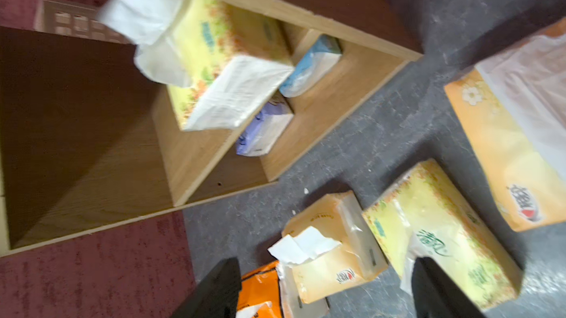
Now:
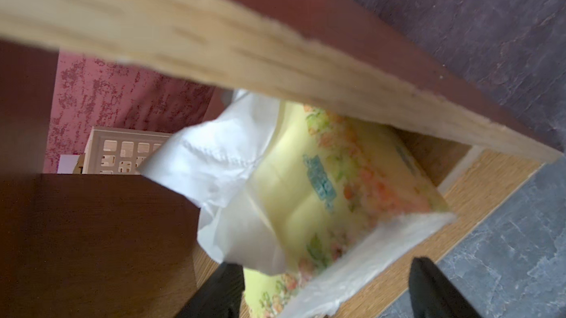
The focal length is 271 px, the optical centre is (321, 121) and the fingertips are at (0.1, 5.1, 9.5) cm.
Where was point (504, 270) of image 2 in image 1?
[387, 124]
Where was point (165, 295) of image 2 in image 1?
[131, 133]
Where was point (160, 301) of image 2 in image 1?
[127, 137]
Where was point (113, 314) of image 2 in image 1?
[91, 139]
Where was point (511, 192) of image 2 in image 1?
[395, 69]
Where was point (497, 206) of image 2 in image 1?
[386, 80]
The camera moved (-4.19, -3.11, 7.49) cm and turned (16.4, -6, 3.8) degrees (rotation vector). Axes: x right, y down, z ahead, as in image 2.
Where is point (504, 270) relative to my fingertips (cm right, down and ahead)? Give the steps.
Same point in image 1: (387, 124)
Lens distortion: small
With the camera's turn undone = (387, 124) rotated by (-16.4, 6, -3.8) degrees = (425, 200)
Shift in x = 425 - 504 = -79 px
Pixels from centre = 425 - 321 = 104 px
Depth = (focal length * move right - pixels from centre * move ahead) / shift = (271 * (-4.19) - 104 * 7.49) / (-79) = (-1135.49 - 778.96) / (-79) = -1914.45 / (-79) = 24.2 cm
Right of the camera: about 16.3 cm
Down from the camera: about 12.4 cm
Offset = (right, down, depth) - fingertips = (16.3, 12.4, 24.2) - (0.1, 5.1, 9.5) = (16.2, 7.3, 14.7) cm
Is that point where the fingertips would close? no
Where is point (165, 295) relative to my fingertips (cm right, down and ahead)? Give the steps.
Same point in image 1: (131, 133)
Lens distortion: small, but non-square pixels can throw off triangulation
Estimated depth: about 27.0 cm
Right of the camera: about -15.6 cm
Down from the camera: about 16.2 cm
Offset = (right, down, depth) - fingertips = (-15.6, 16.2, 27.0) - (0.1, 5.1, 9.5) = (-15.7, 11.1, 17.5) cm
Is that point where the fingertips would close? no
